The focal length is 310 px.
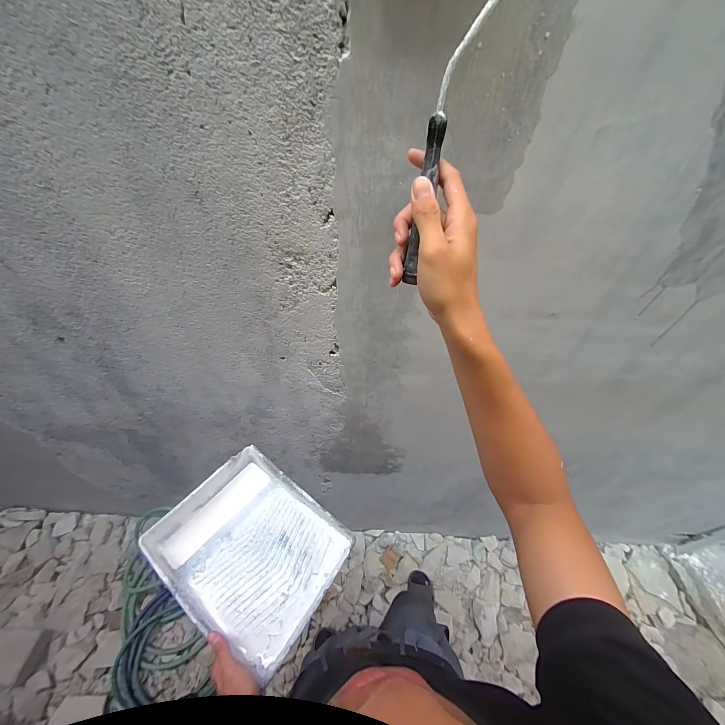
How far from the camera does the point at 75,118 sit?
0.350 m

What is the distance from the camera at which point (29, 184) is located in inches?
15.94

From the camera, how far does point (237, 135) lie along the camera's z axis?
0.358 metres

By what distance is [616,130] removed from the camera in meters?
0.344

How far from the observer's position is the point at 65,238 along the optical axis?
1.509 feet

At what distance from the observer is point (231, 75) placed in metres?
0.320

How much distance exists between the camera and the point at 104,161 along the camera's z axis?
384 mm

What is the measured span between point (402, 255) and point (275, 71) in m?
0.225

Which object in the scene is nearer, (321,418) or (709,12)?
(709,12)

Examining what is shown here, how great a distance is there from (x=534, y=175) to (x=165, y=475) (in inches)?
53.29

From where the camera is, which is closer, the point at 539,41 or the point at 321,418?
the point at 539,41

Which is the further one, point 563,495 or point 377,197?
point 377,197

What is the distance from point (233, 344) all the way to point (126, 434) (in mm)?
576

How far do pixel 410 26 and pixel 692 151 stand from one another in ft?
1.120

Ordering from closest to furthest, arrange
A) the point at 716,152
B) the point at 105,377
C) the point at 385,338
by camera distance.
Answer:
the point at 716,152 → the point at 385,338 → the point at 105,377

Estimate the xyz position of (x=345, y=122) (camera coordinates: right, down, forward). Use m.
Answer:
(-0.019, -0.264, 0.345)

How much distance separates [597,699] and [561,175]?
1.608ft

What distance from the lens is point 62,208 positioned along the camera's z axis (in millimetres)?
426

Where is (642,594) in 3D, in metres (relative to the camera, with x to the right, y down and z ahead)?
(1.308, 1.086, 1.467)

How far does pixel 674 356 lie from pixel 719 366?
0.121 meters

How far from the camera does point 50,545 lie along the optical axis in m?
1.468

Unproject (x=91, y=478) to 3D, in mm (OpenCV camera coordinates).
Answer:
(-1018, 436, 1180)

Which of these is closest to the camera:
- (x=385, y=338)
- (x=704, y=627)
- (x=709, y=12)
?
(x=709, y=12)
